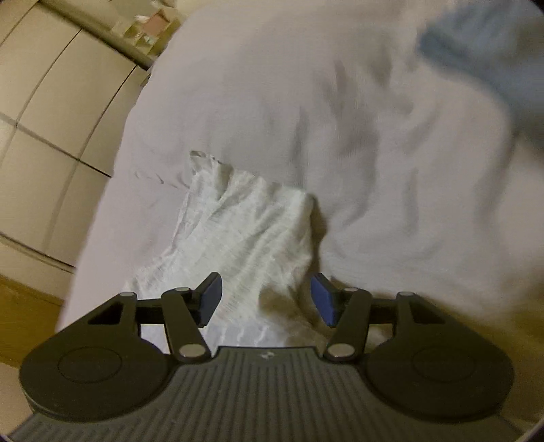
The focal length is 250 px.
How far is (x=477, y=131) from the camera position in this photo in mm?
80

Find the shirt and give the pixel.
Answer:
[238, 221]

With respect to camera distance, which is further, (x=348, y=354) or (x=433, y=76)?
(x=433, y=76)

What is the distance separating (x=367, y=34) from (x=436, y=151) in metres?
0.09

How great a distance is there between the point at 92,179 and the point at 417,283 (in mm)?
1611

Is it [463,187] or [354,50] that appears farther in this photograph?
[354,50]

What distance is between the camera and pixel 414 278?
0.300ft

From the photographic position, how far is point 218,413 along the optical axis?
4.0 centimetres

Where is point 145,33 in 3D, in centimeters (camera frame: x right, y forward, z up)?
(-57.2, 80.8, 86.7)

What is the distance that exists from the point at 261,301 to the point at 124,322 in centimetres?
8.1

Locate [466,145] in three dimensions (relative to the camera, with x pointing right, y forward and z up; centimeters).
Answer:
(8.8, 8.4, 3.4)

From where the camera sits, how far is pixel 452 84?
0.292ft

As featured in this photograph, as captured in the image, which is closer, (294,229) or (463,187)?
(463,187)

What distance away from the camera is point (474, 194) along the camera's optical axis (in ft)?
0.26

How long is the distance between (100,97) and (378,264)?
5.062 ft

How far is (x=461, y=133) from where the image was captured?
86 mm

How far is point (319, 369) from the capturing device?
5.3 cm

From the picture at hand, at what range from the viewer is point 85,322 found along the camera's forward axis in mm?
62
